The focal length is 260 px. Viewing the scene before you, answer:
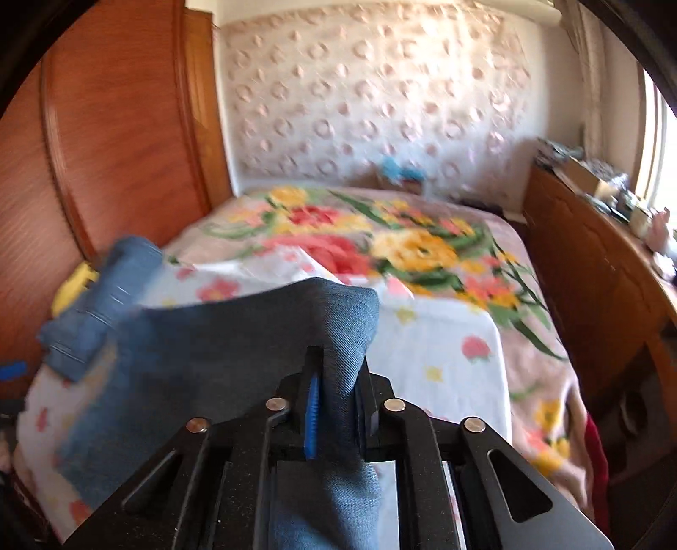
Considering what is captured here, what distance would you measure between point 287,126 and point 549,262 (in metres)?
1.91

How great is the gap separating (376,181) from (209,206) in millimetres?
1145

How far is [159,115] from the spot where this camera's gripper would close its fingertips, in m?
1.27

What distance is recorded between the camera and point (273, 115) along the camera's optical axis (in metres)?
1.58

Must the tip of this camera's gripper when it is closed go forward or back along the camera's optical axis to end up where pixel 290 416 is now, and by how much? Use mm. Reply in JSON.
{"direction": "back", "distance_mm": 57}

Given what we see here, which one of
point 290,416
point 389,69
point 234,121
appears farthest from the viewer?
point 234,121

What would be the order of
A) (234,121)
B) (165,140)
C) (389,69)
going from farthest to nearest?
(234,121), (389,69), (165,140)

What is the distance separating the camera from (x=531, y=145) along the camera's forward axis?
124.4 centimetres

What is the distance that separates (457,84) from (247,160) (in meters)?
1.66

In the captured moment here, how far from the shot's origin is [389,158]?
1.64 metres

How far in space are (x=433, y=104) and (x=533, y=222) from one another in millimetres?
983

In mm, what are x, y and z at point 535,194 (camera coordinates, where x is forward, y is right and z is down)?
(1242, 1262, -612)

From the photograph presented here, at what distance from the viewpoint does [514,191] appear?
1496mm

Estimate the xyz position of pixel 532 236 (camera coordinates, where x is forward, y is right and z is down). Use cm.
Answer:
(129.2, 122.9, -34.6)

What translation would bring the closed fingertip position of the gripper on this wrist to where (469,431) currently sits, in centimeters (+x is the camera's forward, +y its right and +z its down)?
(-7.1, 3.5, 0.1)

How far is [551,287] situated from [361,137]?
4.961 ft

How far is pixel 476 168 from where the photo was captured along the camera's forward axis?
4.925 feet

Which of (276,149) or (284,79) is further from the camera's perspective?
(276,149)

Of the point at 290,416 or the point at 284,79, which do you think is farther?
the point at 284,79

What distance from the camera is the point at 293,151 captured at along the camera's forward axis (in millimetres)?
1751

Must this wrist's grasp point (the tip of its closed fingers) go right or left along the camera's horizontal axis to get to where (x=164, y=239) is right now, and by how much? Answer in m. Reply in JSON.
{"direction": "left", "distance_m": 0.782}

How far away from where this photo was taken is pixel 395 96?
4.402 feet

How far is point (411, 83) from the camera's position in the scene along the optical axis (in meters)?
1.25

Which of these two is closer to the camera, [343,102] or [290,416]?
[290,416]

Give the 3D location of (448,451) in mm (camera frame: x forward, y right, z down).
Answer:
(60, 32, 45)

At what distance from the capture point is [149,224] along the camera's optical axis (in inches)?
35.87

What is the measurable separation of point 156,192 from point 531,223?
2.07 metres
